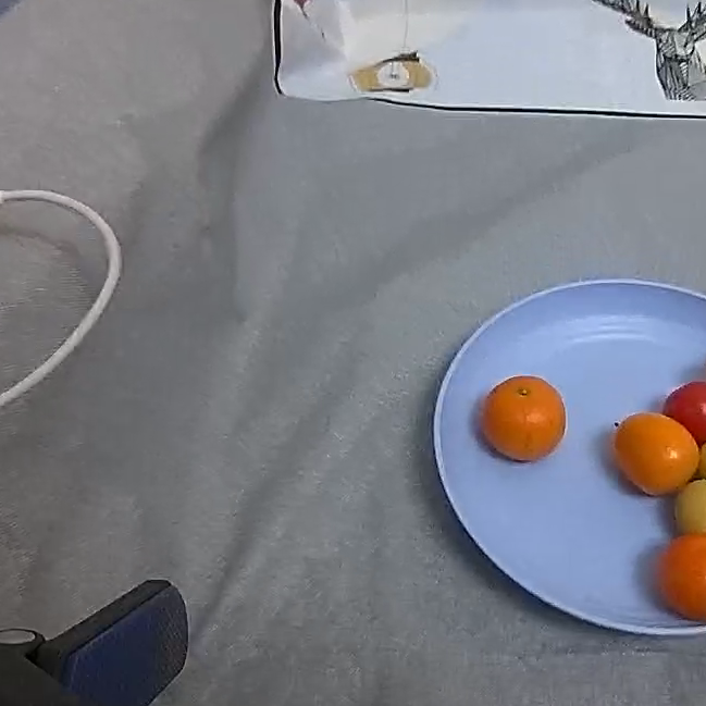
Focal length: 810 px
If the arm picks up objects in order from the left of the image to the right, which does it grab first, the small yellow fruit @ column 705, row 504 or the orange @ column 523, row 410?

the orange

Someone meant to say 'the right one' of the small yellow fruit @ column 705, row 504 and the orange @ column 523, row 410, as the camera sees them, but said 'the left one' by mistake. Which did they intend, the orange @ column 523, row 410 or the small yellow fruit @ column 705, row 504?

the small yellow fruit

